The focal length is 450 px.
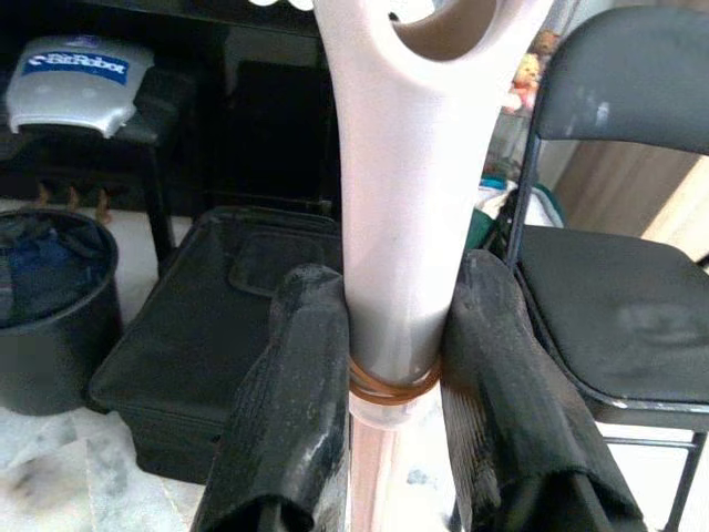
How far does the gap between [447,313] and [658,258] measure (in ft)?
2.906

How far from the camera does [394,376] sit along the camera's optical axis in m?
0.091

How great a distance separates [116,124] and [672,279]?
0.926 metres

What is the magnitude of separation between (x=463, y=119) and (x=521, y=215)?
0.657m

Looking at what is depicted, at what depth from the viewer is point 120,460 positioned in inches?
31.13

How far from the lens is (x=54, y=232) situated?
78.3 centimetres

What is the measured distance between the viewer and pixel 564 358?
0.578 m

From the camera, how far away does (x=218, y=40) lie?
2.784ft

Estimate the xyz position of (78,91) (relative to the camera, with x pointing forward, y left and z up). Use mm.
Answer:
(670, 414, 253)

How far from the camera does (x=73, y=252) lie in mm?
770

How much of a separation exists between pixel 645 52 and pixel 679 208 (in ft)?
1.814

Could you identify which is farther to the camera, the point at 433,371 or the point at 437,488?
the point at 437,488

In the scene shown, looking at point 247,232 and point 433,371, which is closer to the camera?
point 433,371

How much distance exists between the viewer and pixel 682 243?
3.744ft

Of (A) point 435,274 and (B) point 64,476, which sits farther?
(B) point 64,476

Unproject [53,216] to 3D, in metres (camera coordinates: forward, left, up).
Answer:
(0.800, 0.539, 0.081)

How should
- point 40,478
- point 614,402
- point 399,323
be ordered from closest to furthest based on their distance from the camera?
point 399,323 < point 614,402 < point 40,478

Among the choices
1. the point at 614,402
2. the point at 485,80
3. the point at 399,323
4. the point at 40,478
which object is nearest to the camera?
the point at 485,80

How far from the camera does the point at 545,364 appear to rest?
0.228 ft

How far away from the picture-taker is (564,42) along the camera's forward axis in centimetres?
63.3

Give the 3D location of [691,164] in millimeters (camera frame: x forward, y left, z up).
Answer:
(978, -723, 211)

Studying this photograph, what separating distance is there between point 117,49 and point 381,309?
0.855m
